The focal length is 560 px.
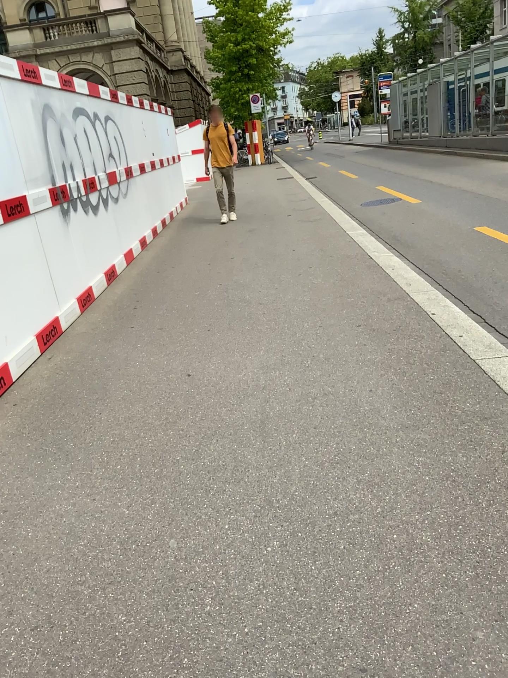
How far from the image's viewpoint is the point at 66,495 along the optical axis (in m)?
2.43

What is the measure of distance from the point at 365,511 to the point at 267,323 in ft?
7.66

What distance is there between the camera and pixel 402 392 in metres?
3.01

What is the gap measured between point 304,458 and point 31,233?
2.93m

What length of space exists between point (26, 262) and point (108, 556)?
278cm

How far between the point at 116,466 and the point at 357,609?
1.33m

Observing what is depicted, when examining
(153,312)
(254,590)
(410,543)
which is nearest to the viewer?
(254,590)

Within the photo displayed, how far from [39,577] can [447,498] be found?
4.98 feet

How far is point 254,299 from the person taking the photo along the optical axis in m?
4.91

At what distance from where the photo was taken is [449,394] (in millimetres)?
2934

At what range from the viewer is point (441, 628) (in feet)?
5.30

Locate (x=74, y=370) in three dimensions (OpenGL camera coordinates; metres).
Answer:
(-1.23, -0.23, -3.81)

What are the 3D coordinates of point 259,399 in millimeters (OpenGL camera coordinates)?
(24, -347, -3109)

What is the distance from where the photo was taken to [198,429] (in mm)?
2863

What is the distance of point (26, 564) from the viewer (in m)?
2.05

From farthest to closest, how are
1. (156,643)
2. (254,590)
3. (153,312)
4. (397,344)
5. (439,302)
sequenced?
1. (153,312)
2. (439,302)
3. (397,344)
4. (254,590)
5. (156,643)

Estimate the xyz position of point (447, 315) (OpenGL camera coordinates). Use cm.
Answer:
(141, 16, -412)

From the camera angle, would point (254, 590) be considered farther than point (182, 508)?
No

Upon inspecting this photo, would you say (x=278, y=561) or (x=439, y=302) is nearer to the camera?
(x=278, y=561)

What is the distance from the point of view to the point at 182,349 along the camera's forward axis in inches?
156

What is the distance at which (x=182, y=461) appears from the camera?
102 inches

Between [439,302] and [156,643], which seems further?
[439,302]

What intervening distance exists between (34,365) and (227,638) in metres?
2.88
